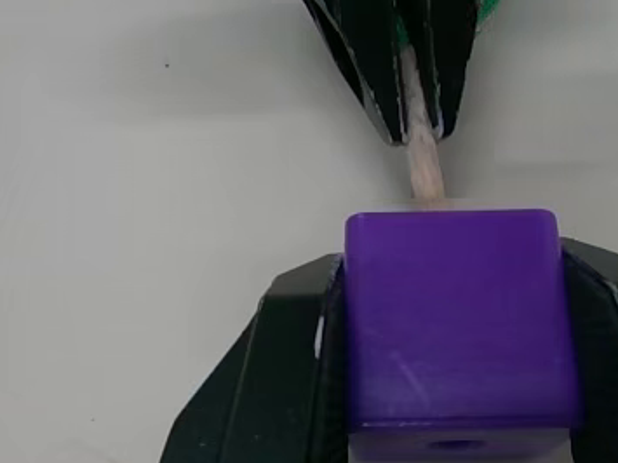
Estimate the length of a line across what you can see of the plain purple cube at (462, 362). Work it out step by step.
Physical size: about 3.1 cm
Endpoints: (459, 211), (465, 456)
Apparent size = sqrt((465 - 459)^2 + (456 - 211)^2) = 245 px
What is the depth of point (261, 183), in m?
0.119
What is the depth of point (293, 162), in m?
0.120
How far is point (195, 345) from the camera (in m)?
0.106
